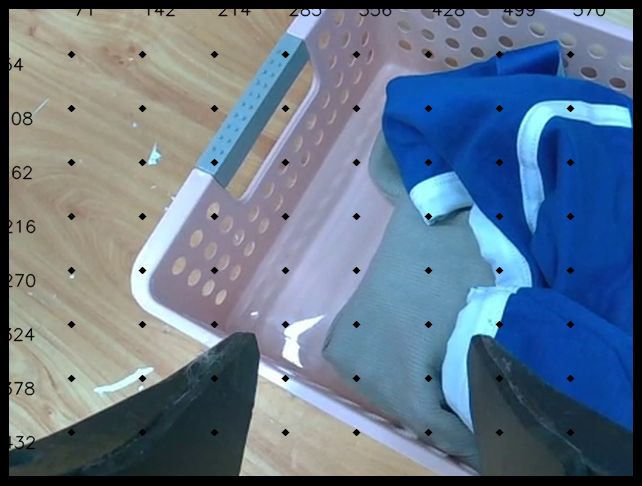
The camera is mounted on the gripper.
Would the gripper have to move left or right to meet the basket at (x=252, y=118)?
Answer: left
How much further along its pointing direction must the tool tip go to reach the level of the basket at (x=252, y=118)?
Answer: roughly 5.9 inches
